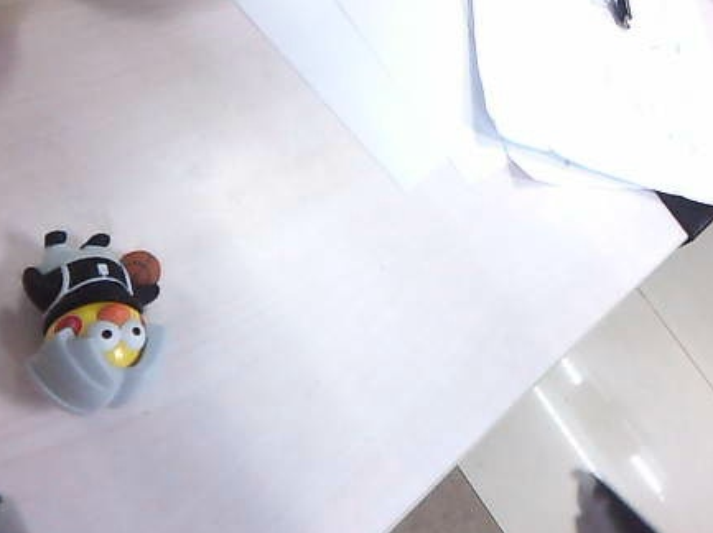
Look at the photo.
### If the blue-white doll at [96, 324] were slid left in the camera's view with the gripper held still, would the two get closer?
no

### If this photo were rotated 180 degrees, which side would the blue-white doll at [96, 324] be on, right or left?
right

